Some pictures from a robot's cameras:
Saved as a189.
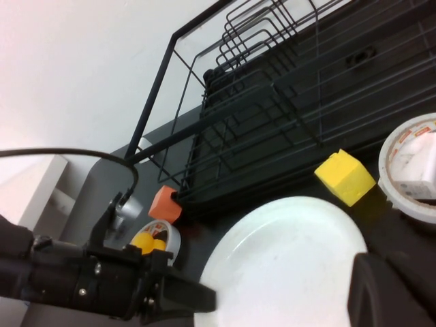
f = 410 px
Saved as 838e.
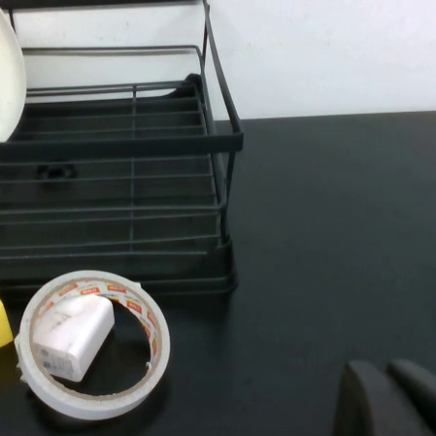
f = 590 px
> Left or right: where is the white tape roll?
left
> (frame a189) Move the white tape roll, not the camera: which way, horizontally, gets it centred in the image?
left
